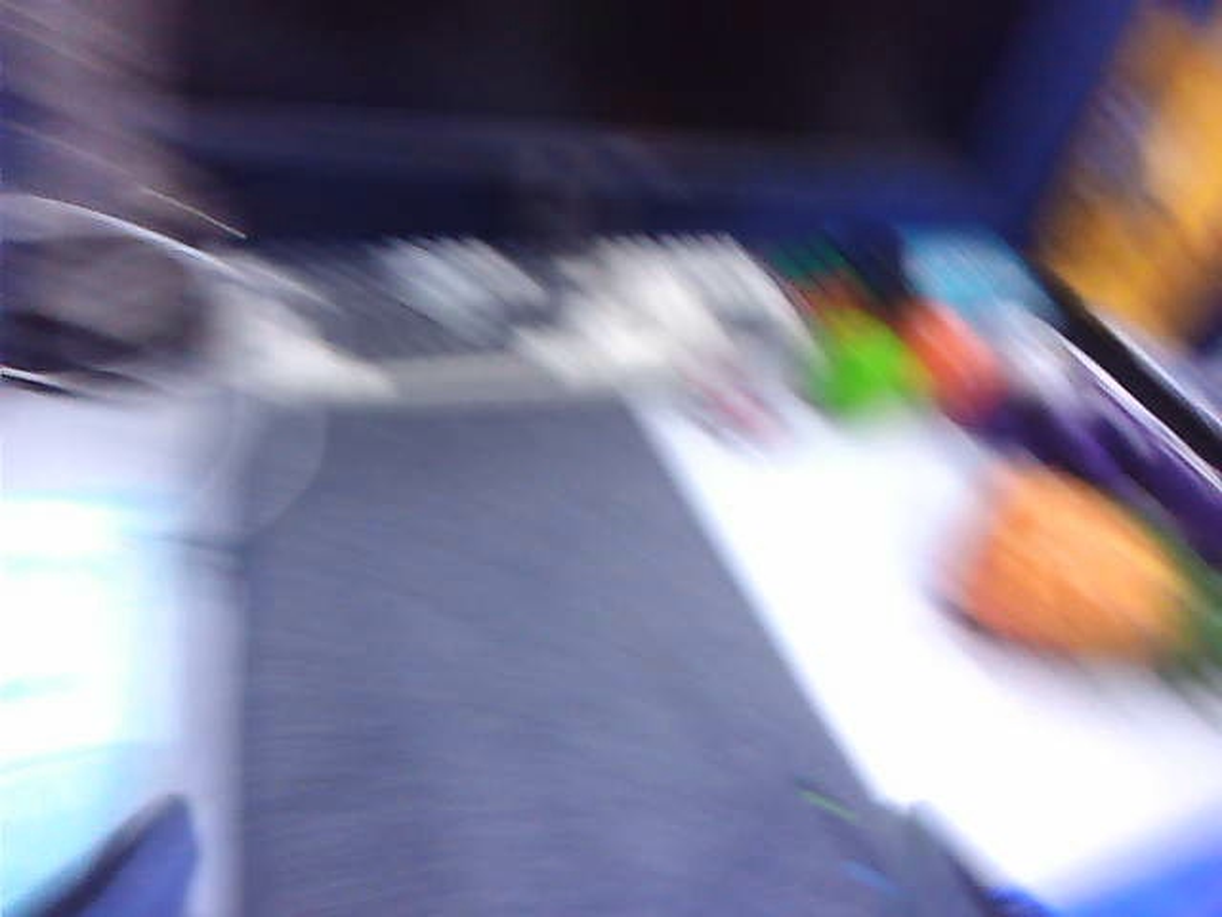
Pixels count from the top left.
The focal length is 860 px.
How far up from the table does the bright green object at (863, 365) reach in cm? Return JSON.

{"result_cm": 4.4}

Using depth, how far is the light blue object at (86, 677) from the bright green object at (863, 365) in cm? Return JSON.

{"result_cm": 52.7}

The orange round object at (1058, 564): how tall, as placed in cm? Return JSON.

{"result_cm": 7.5}

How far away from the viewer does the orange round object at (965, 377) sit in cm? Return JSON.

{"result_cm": 69.9}

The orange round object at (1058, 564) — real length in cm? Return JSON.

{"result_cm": 13.0}

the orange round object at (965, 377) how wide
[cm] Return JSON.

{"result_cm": 5.1}

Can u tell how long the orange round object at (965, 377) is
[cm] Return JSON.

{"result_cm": 9.9}

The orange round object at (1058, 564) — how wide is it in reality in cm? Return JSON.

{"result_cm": 9.2}

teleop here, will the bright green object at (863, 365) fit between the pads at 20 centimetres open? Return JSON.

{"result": true}

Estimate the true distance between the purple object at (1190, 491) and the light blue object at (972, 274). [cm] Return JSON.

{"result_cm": 29.3}

